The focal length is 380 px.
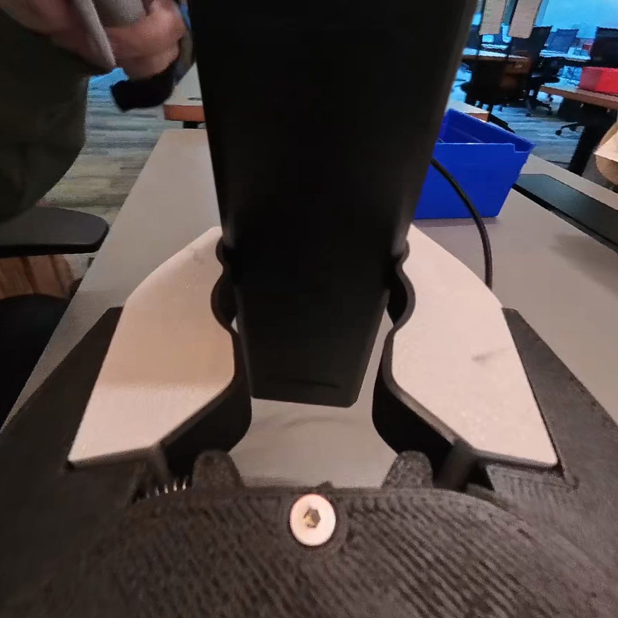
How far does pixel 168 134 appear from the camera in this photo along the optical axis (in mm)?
711

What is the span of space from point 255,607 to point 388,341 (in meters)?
0.051

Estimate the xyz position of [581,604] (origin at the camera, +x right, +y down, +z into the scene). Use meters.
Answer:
(0.031, 0.032, 0.049)

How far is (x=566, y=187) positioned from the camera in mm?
611

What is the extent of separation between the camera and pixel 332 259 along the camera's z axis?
101 millimetres

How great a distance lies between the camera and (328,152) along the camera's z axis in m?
0.077

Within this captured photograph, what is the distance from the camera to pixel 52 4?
164mm

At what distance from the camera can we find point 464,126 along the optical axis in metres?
0.556

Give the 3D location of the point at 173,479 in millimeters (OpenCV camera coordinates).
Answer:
(-23, 28, 71)

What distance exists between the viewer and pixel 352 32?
0.058 metres

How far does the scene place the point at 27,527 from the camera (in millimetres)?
58

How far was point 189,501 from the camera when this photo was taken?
57mm

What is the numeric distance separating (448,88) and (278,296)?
0.230 ft

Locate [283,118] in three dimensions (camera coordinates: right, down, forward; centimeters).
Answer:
(-0.5, -3.8, 7.1)
